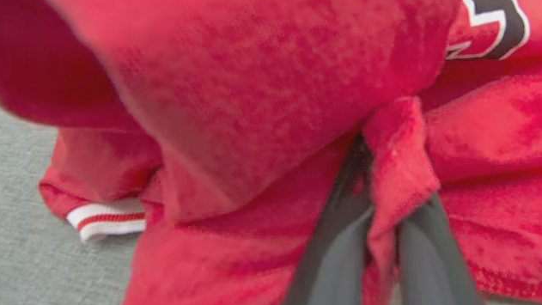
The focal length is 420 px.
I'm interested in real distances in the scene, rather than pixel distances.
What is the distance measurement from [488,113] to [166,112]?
10.1 centimetres

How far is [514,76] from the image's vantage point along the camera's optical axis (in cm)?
13.6

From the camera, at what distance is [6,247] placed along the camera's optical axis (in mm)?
174

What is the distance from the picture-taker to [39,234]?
174 mm

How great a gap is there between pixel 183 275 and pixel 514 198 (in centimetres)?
9.3

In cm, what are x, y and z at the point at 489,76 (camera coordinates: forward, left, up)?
(13.5, -7.5, 2.6)

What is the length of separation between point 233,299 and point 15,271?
97 millimetres

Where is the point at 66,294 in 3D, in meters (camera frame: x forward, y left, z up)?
(0.154, 0.063, -0.044)

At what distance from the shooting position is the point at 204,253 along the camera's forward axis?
110mm

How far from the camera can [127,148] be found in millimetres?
137

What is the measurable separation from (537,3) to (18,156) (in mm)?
218

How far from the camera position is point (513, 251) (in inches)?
4.19

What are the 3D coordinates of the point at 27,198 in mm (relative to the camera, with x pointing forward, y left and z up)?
(187, 91, -17)

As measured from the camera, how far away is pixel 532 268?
10.3 cm

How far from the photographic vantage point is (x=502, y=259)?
107mm

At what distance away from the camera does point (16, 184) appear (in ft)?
0.637

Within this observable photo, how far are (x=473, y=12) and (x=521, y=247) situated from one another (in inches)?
2.63
